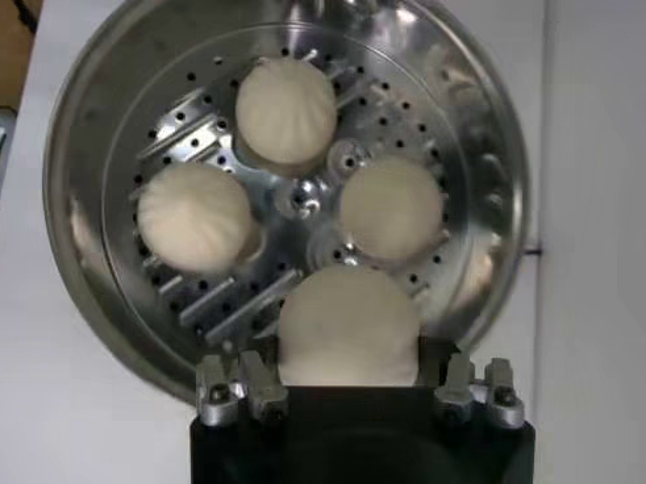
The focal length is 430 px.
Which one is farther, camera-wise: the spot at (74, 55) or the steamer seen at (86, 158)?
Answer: The spot at (74, 55), it's more distant.
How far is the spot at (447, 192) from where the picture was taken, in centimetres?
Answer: 34.4 centimetres, roughly.
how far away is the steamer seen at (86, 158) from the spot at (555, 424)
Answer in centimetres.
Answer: Around 50.5 centimetres.
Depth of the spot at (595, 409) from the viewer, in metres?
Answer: Roughly 0.405 metres.
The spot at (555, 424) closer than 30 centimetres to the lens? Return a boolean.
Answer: false
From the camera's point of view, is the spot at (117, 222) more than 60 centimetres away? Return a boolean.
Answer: false
